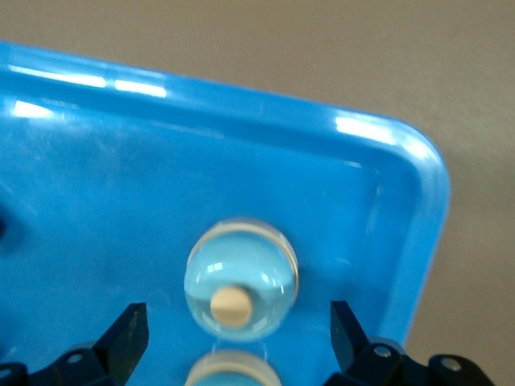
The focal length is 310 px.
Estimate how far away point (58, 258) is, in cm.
19.8
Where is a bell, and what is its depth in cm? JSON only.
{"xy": [241, 289], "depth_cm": 14.9}
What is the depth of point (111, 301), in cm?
20.0
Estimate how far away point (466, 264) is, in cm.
17.8
